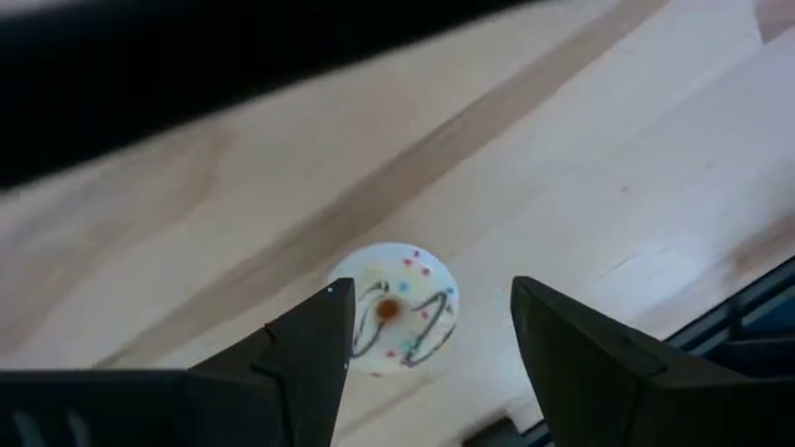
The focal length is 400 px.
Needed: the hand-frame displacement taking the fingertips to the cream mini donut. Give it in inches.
left by 0.5 inches, down by 1.1 inches, forward by 1.2 inches

